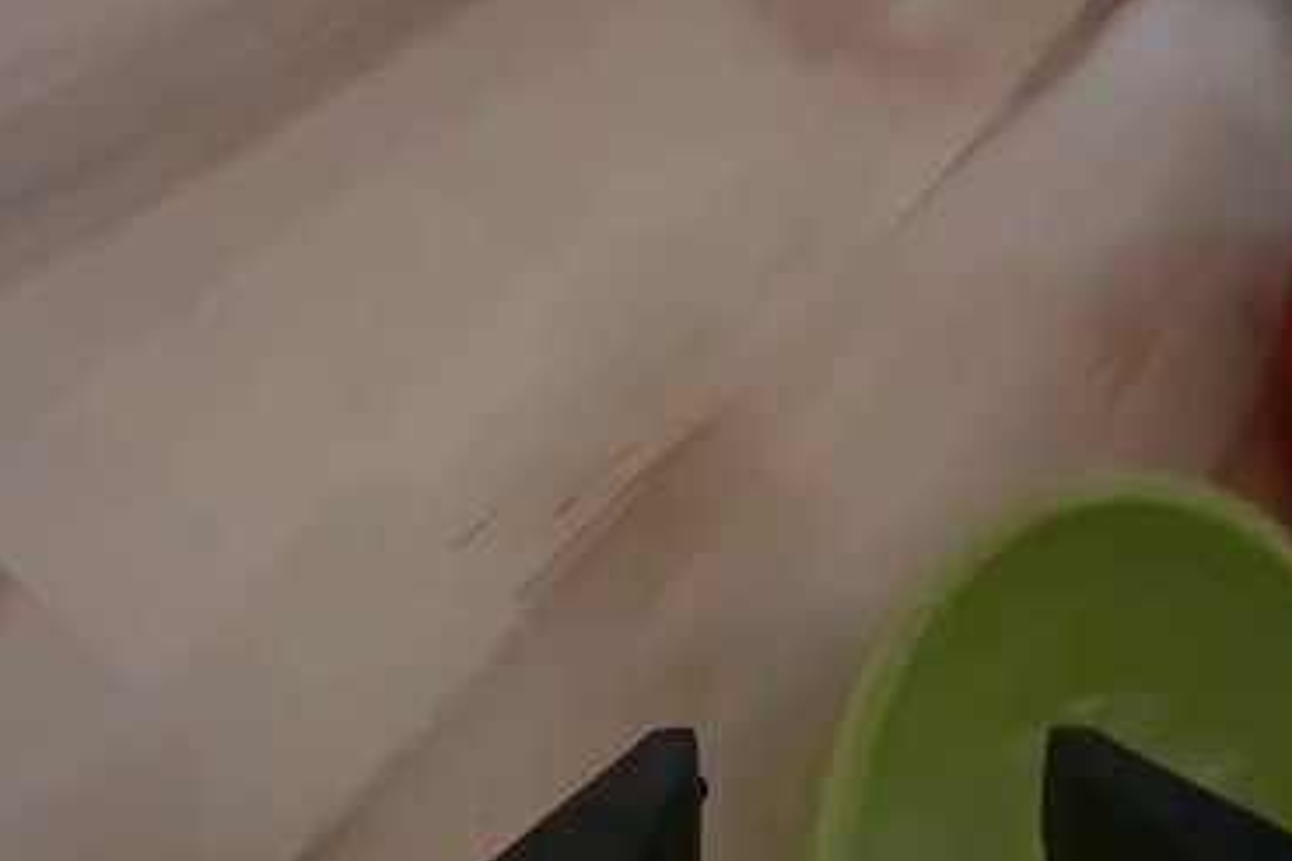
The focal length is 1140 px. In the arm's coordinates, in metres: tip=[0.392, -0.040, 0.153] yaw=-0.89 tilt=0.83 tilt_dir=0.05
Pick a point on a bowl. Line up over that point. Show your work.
Bowl: at (1139, 617)
Spot straight below the gripper: (433, 849)
Gap right in the picture: about 0.146 m
Gap up in the picture: about 0.056 m
Picture right, in the arm's axes = (cos(yaw), sin(yaw)) = (cos(-0.89), sin(-0.89)) = (0.629, -0.777)
Picture up, in the arm's axes = (-sin(yaw), cos(yaw)) = (0.777, 0.629)
Move = gap right * picture right + gap up * picture up = 0.146 * (0.629, -0.777) + 0.056 * (0.777, 0.629) = (0.135, -0.078) m
Goal = tip + move = (0.392, -0.040) + (0.135, -0.078) = (0.527, -0.118) m
Distance to move = sqrt(0.135^2 + (-0.078)^2) = 0.156 m
Lined up before the move (within 0.02 m)? 0.156 >= 0.02, so no
